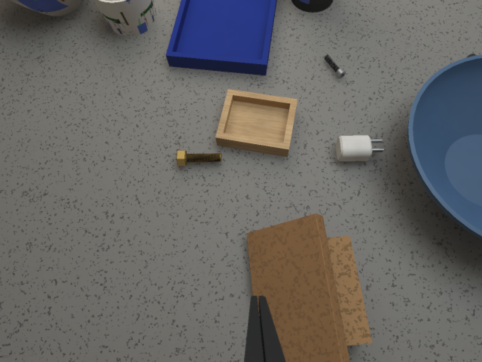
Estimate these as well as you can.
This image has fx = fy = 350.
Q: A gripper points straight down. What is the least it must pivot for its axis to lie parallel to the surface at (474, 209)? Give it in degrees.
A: 57 degrees.
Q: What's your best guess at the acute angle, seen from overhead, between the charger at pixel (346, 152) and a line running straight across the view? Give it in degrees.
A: 0 degrees.
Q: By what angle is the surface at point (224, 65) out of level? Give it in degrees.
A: 90 degrees.
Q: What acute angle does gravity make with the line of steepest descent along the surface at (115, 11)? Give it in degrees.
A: 6 degrees.
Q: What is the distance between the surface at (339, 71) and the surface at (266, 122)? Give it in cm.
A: 12.7 centimeters.
